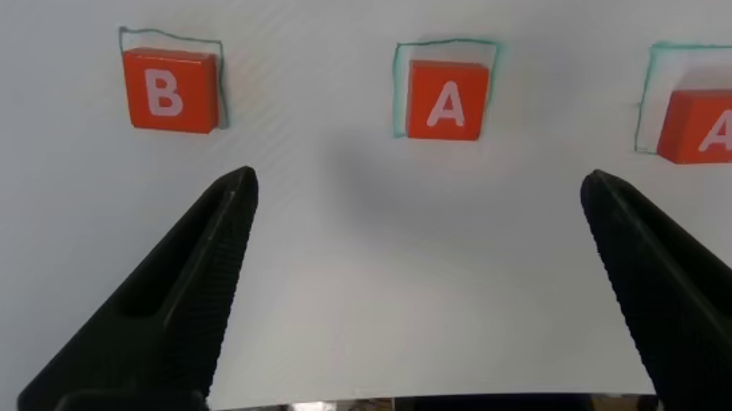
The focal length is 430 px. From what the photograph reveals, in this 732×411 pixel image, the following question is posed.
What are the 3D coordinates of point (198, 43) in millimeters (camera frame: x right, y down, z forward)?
(-66, -64, 172)

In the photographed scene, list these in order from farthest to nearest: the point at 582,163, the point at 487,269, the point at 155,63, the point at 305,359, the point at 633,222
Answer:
the point at 305,359 → the point at 487,269 → the point at 582,163 → the point at 155,63 → the point at 633,222

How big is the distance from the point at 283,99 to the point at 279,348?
0.140 metres

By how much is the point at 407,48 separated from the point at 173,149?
0.110 m

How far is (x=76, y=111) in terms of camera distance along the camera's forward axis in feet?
0.606

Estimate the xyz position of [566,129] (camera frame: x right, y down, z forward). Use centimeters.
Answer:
(9.0, -3.4, 18.8)

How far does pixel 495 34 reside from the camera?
0.558ft

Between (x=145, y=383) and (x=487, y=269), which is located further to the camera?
(x=487, y=269)

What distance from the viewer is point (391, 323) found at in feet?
0.780

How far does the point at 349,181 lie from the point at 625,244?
123 millimetres

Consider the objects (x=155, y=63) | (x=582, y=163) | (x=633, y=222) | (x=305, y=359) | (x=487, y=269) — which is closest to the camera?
(x=633, y=222)

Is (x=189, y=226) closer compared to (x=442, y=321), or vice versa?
(x=189, y=226)

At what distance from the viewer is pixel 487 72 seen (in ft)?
0.542

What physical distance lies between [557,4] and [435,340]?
178 millimetres

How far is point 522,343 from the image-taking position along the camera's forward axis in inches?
9.67

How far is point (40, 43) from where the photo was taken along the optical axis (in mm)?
172

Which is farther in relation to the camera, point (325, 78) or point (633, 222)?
point (325, 78)

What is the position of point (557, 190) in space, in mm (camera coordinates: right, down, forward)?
(91, -7, 202)

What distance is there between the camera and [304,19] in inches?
6.62

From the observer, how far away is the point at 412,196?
0.665 ft

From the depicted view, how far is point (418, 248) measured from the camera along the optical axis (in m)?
0.216

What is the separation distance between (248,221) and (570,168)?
15.0cm

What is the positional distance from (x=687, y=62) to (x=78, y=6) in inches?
9.68
